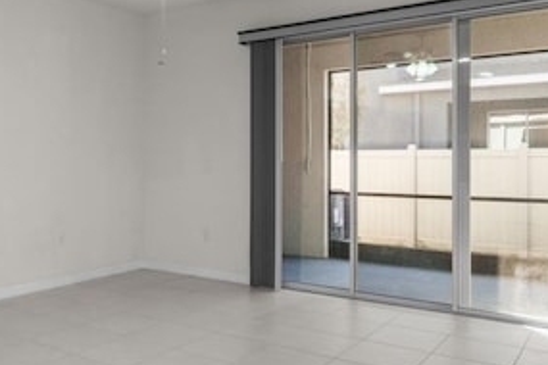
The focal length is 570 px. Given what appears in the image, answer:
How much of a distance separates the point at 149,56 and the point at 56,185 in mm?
1820

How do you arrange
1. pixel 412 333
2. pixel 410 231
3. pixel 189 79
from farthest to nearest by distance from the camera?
pixel 189 79 → pixel 410 231 → pixel 412 333

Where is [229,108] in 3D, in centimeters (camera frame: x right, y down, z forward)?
(-46, -74, 565)

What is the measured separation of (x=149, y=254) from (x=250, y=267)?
1363 mm

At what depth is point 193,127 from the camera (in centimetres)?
589

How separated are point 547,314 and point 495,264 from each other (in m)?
0.47

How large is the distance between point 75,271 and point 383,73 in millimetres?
3406

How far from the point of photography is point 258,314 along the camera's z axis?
4.49 meters

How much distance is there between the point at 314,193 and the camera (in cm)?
532

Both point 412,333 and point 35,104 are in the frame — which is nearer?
point 412,333

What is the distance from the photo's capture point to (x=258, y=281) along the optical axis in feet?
17.8

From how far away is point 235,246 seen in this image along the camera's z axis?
566 centimetres

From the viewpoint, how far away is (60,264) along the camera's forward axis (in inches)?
208

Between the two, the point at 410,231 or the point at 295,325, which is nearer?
the point at 295,325

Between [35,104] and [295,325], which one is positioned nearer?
[295,325]

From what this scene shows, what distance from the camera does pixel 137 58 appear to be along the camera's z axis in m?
6.12

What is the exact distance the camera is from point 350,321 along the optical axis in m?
4.33

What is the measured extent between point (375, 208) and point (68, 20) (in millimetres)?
3373

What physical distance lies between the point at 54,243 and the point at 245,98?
228cm

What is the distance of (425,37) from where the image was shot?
15.5 ft

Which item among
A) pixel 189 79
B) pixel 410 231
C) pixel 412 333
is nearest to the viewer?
pixel 412 333

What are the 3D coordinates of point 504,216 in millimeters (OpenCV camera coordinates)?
(1700, 247, 4475)

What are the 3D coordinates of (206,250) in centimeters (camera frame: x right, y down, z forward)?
(-71, 69, 582)
